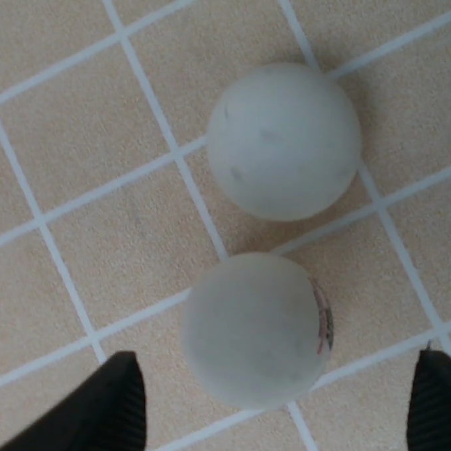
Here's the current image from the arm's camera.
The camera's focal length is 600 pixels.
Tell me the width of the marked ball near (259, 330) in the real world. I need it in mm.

About 37 millimetres.

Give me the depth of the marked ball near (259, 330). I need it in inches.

It's roughly 5.4 inches from the lens.

